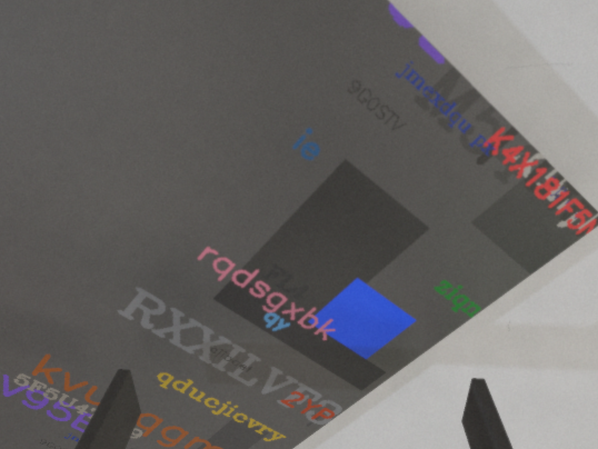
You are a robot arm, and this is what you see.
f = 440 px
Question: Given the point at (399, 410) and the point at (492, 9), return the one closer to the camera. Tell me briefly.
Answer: The nearer one is the point at (492, 9).

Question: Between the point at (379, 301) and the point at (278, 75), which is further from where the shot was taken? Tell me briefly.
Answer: It would be the point at (379, 301).

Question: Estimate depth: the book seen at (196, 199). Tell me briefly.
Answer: 107 mm, roughly.

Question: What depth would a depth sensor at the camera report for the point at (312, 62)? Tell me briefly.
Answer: Its depth is about 90 mm.

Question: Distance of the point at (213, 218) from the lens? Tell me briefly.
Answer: 110 mm from the camera.

